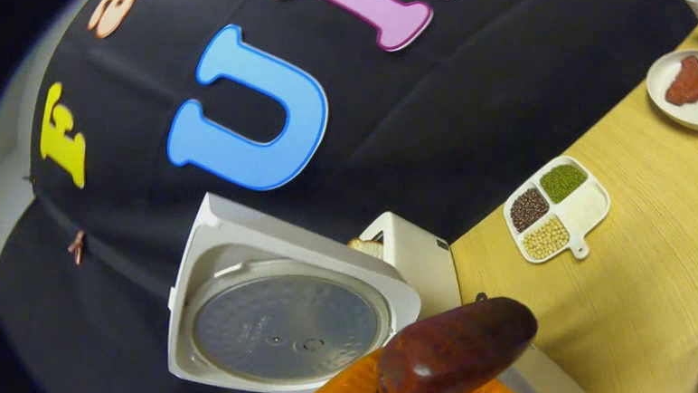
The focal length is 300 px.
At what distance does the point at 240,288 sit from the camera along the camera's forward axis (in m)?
0.20

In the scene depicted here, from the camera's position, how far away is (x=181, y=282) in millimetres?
185

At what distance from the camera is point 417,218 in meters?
0.58

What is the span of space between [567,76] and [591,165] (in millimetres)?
208

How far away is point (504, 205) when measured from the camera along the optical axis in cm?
45.4

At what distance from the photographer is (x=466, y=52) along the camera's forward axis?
15.48 inches

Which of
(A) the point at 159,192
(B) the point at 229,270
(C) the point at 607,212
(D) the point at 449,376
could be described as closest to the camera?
(D) the point at 449,376

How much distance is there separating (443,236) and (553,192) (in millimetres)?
283

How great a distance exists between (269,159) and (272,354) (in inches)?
15.11

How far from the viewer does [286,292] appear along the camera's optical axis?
0.707ft

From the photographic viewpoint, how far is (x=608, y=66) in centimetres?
33.5

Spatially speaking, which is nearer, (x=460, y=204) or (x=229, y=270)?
(x=229, y=270)

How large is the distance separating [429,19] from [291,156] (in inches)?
14.08

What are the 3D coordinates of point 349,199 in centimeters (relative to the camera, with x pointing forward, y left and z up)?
(56.9, -0.1, -0.7)

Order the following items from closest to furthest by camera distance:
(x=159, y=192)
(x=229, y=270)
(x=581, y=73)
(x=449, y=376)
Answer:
(x=449, y=376)
(x=229, y=270)
(x=581, y=73)
(x=159, y=192)

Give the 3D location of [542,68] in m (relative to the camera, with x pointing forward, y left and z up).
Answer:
(0.379, -0.321, 0.270)

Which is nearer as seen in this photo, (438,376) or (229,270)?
(438,376)

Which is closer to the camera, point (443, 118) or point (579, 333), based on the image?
point (579, 333)

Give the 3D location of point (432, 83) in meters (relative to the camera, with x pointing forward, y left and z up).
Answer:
(0.433, -0.129, 0.215)

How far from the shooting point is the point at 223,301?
0.671 ft

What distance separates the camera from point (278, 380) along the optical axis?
0.878 ft

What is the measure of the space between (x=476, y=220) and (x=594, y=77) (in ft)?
1.43

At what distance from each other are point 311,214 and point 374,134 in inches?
8.64
